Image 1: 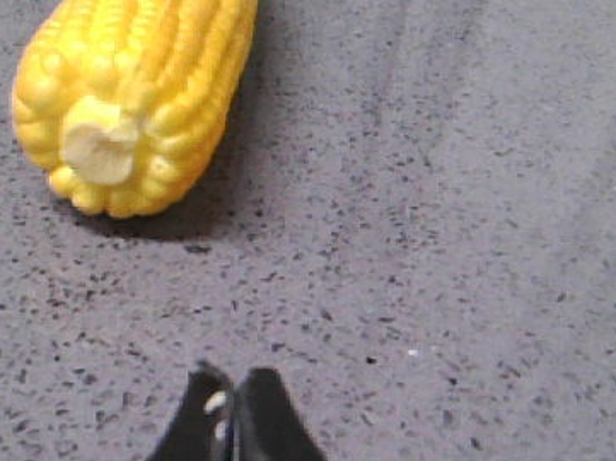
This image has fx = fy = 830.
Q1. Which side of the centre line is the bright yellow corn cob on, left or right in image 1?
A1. left

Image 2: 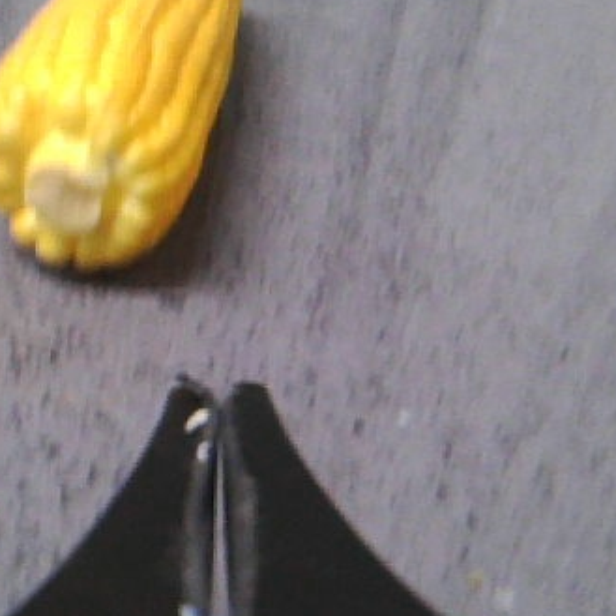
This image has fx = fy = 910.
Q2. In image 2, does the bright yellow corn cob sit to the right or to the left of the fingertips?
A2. left

